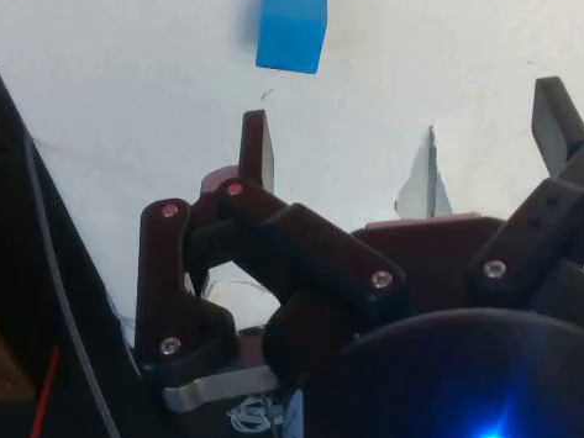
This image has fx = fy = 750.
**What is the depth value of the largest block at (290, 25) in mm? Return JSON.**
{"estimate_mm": 553}

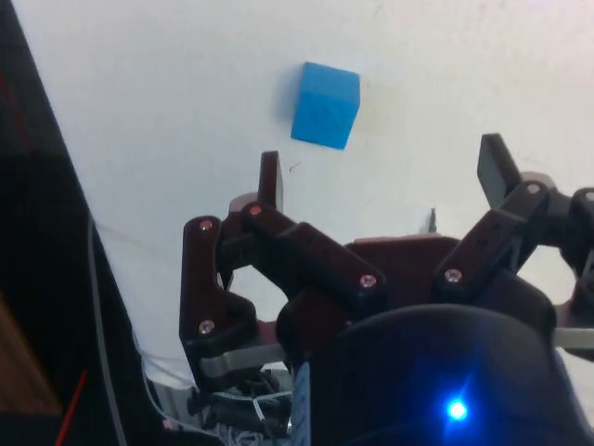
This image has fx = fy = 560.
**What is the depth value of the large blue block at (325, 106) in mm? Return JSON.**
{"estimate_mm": 457}

